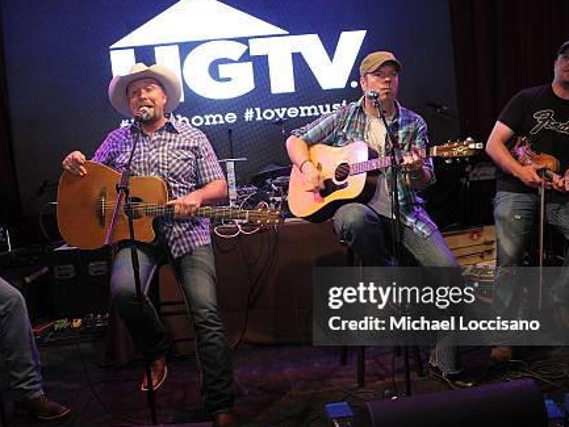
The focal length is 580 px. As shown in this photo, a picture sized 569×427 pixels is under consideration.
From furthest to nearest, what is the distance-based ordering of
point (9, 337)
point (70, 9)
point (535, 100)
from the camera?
point (70, 9)
point (535, 100)
point (9, 337)

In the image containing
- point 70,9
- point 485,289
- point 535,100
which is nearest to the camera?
point 535,100

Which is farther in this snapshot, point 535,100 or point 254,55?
point 254,55

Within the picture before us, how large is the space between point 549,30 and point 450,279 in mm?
4560

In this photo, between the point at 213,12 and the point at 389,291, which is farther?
the point at 213,12

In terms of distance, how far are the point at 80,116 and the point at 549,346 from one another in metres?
5.47

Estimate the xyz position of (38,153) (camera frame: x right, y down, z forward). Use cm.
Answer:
(-297, -73, 687)

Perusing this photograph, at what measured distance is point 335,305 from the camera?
13.2 feet

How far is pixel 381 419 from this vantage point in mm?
2212

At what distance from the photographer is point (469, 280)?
521 cm

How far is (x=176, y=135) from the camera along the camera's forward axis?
3623 mm

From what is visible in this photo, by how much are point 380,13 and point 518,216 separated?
3694mm

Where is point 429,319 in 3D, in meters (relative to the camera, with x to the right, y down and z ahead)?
(0.92, 0.68, 3.79)

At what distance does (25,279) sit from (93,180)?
2.57 m

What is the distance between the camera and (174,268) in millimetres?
3469

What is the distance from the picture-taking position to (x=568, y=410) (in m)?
3.15

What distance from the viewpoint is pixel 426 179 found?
3638mm

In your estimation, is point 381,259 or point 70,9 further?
point 70,9

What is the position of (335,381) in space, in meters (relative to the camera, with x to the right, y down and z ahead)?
(0.33, 1.08, 3.78)

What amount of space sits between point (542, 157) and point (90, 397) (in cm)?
349

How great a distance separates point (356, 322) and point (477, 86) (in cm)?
416

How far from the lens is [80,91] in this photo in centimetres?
683

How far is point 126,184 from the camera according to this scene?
2.81 meters
